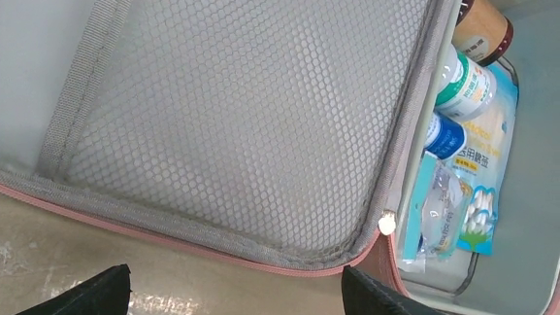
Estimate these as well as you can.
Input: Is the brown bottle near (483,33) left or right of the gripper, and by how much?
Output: Right by 7 in
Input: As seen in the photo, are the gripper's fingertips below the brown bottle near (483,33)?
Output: Yes
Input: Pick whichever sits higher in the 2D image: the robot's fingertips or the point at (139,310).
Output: The robot's fingertips
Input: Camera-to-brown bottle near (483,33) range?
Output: 11 in
